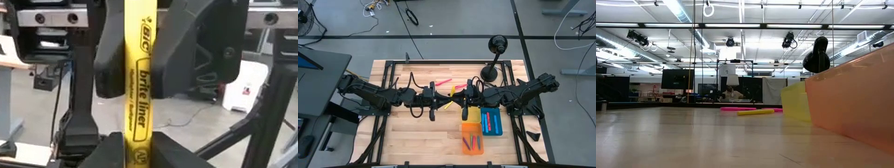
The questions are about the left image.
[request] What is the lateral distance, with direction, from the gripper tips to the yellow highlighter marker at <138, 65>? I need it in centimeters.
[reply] The left/right gap between the gripper fingers and the yellow highlighter marker at <138, 65> measures 0.2 centimetres to the left.
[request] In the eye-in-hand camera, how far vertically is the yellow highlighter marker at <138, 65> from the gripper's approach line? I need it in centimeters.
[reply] Aligning the fingers with the yellow highlighter marker at <138, 65>, as seen in the wrist camera, takes a vertical move of 3.3 centimetres up.
